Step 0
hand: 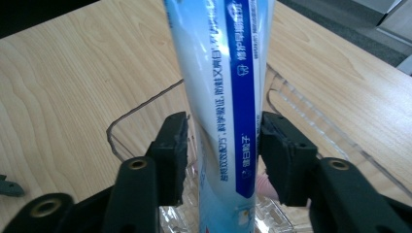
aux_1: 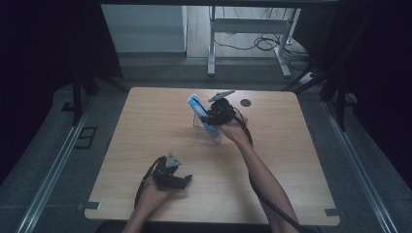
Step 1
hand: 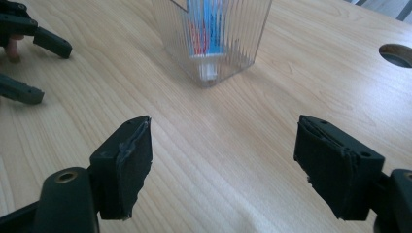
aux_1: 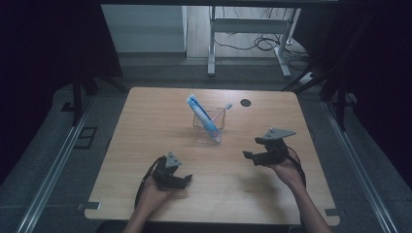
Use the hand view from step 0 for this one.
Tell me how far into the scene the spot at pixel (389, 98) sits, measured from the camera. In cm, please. 23.7
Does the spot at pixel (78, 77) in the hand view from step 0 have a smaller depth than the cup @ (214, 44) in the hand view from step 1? no
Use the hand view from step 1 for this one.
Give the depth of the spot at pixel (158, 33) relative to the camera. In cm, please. 30.9
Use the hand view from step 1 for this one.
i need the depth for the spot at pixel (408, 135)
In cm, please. 20.3
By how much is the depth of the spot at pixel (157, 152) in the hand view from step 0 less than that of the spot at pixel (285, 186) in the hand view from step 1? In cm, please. 10.5
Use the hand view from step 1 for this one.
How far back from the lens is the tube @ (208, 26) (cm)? 18.5
